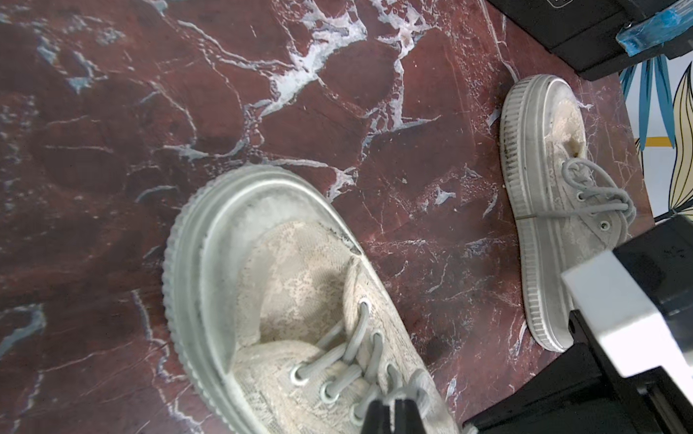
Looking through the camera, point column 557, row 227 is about 27.0 cm away.
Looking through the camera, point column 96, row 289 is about 16.4 cm away.
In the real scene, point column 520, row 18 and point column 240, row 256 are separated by 37.8 cm, point to point.
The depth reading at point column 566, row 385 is 15.2 cm.
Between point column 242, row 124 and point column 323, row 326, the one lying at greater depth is point column 242, row 124.
